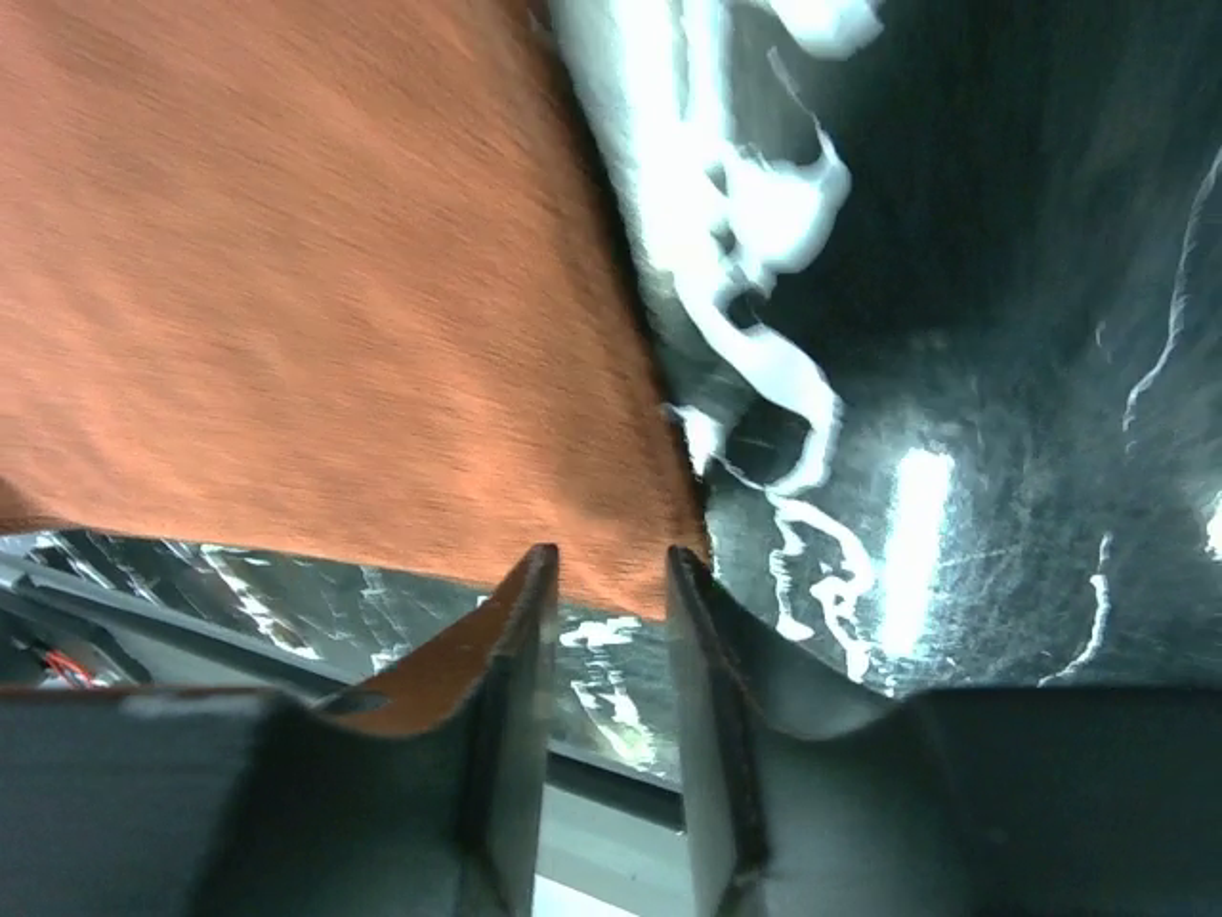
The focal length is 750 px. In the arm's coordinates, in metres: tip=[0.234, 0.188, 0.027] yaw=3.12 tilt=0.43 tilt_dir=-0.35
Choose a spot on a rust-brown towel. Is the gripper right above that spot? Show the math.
Rust-brown towel: at (312, 291)
Where the gripper would land: (632, 524)
Gap right in the image ≈ -0.070 m
Gap up in the image ≈ 0.041 m
Image right, in the arm's axes = (cos(yaw), sin(yaw)) = (cos(3.12), sin(3.12)) = (-1.000, 0.022)
Image up, in the arm's axes = (-sin(yaw), cos(yaw)) = (-0.022, -1.000)
Move = gap right × image right + gap up × image up = -0.070 × (-1.000, 0.022) + 0.041 × (-0.022, -1.000) = (0.069, -0.043) m
Goal = tip + move = (0.234, 0.188) + (0.069, -0.043) = (0.303, 0.145) m
Length of the move = √(0.069² + (-0.043)²) = 0.081 m
Lined up (within 0.02 m)? 0.081 ≥ 0.02, so no
